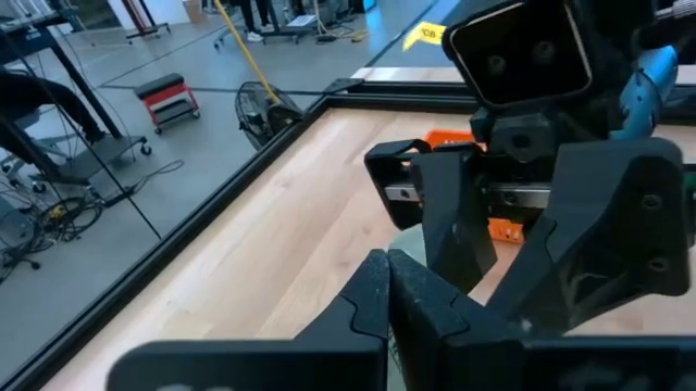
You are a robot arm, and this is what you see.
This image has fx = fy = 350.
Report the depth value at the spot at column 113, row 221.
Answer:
Estimated at 205 centimetres.
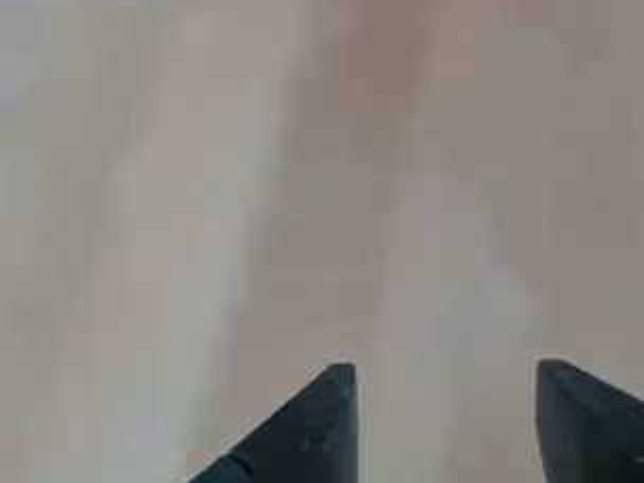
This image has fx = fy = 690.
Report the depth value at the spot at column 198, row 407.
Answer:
Estimated at 20 centimetres.
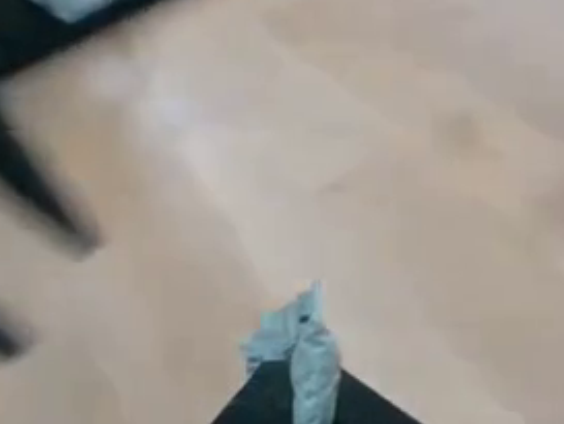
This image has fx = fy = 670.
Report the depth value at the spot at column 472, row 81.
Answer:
Estimated at 34 centimetres.
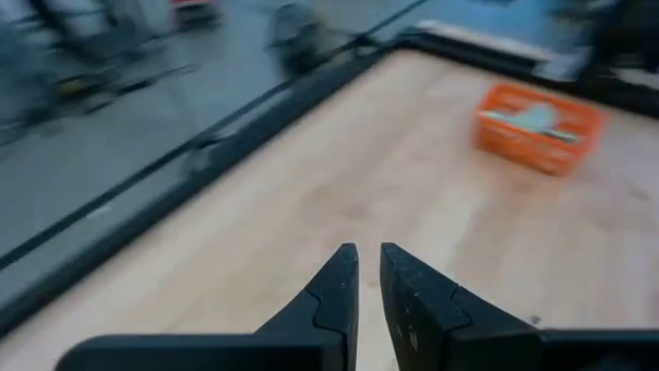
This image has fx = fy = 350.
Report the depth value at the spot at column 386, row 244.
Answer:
Estimated at 12 centimetres.
